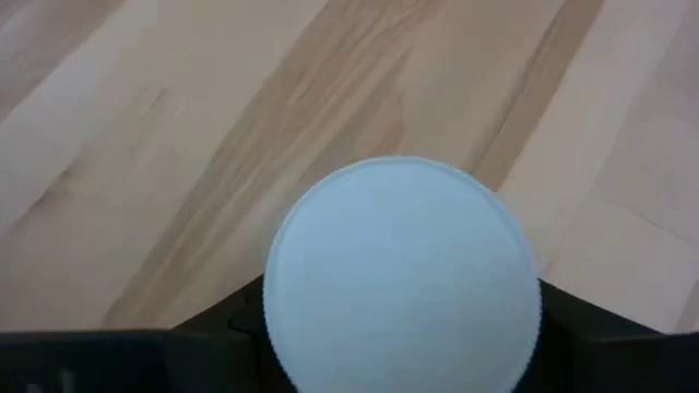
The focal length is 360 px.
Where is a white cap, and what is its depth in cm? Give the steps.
Pixel: (404, 298)
Edge pixels: (265, 275), (536, 275)
Size in the image = 536 − 265 = 271 px
Actual size ≈ 4.8 cm
Depth = focal length × actual size / size in the image = 360 × 4.8 / 271 = 6.4 cm
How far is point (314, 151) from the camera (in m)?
0.142
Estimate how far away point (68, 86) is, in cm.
16.0
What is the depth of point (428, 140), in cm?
13.9
